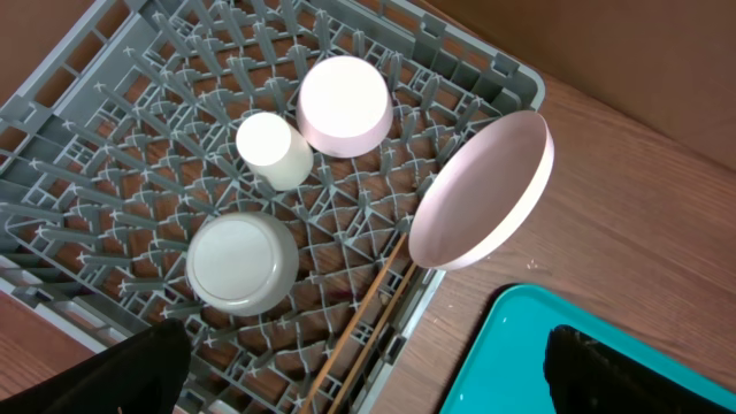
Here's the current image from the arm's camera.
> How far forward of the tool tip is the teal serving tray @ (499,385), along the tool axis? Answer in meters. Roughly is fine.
0.24 meters more.
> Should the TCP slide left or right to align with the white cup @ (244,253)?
The white cup @ (244,253)? left.
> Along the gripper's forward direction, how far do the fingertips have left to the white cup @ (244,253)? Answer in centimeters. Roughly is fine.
About 25 centimeters.
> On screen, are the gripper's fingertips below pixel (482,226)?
Yes.
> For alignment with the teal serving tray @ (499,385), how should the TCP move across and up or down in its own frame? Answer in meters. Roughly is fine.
Go 0.16 meters to the right and 0.32 meters down.
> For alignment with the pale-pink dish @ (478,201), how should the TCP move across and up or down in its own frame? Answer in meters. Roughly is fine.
To center the pale-pink dish @ (478,201) on the tool axis, the gripper moves 0.11 meters to the right and 0.09 meters down.
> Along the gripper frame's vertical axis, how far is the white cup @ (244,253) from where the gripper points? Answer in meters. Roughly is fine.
The up/down offset of the white cup @ (244,253) from the tool axis, in the tool frame, is 0.14 meters down.
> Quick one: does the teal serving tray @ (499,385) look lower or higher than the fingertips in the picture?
The teal serving tray @ (499,385) is lower in the picture.
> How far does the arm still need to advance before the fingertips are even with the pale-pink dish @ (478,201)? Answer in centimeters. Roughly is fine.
Something like 28 centimeters.
